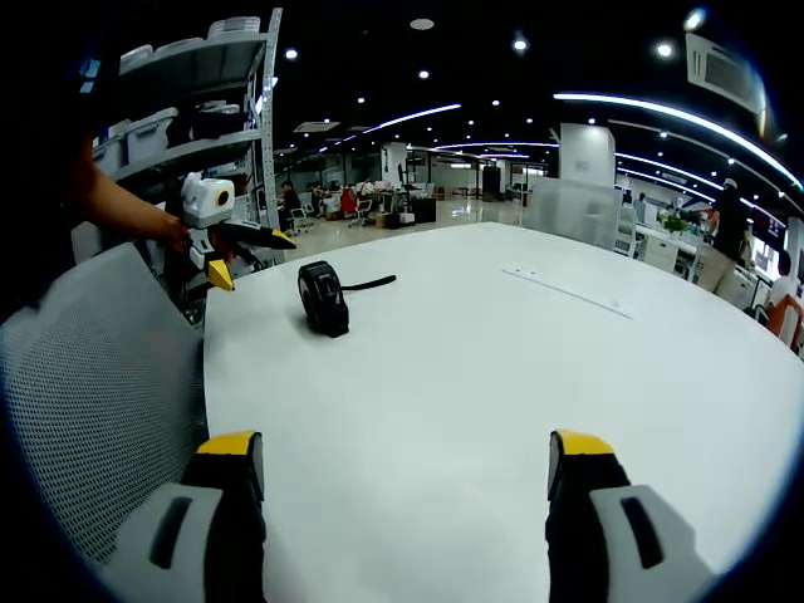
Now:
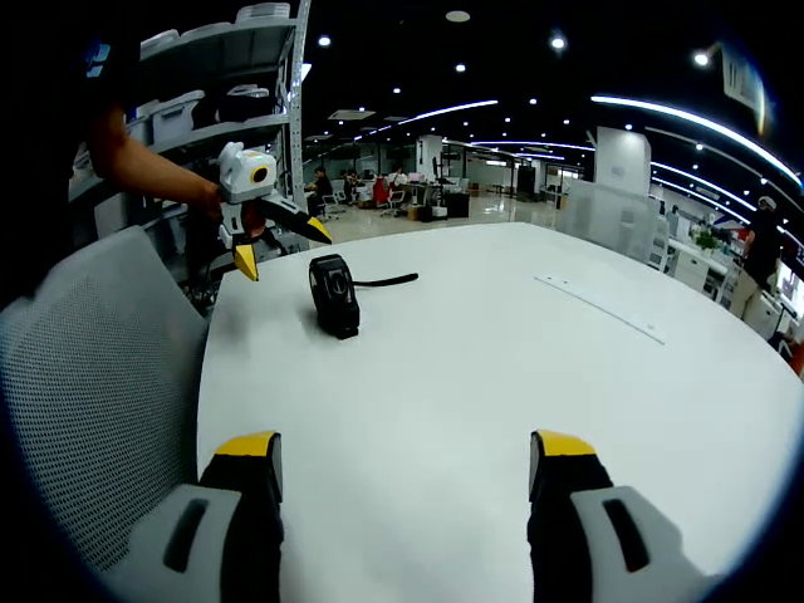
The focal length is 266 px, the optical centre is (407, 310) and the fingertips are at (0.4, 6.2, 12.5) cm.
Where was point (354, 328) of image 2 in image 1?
[346, 327]
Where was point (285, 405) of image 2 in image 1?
[281, 407]
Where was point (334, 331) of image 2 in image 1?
[328, 330]
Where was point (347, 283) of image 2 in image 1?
[336, 285]
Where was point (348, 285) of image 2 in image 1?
[337, 288]
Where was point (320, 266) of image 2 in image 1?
[310, 272]
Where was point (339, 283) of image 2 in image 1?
[330, 286]
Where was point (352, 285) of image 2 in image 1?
[340, 288]
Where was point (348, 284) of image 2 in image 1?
[337, 287]
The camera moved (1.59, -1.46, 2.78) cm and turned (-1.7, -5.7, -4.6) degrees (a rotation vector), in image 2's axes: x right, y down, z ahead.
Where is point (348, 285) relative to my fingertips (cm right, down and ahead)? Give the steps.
Match in image 1: (337, 288)
Lens distortion: too large to triangulate
Depth by eye ~ 30.8 cm
Right of the camera = (x - centre x) * depth / focal length = (348 - 407) * 30.8 / 266 = -6.8 cm
Down from the camera = (y - centre y) * depth / focal length = (285 - 310) * 30.8 / 266 = -2.9 cm
From the fingertips = (right, down, depth) - fingertips = (-6.8, -2.9, 30.8) - (0.4, 6.2, 12.5) = (-7.2, -9.1, 18.3) cm
Is that point where the fingertips would close? no
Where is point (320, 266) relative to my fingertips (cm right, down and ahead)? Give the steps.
Match in image 1: (310, 272)
Lens distortion: too large to triangulate
Depth by eye ~ 30.2 cm
Right of the camera ~ -10.3 cm
Down from the camera ~ -5.1 cm
From the fingertips = (right, down, depth) - fingertips = (-10.3, -5.1, 30.2) - (0.4, 6.2, 12.5) = (-10.7, -11.3, 17.7) cm
Is that point where the fingertips would close? no
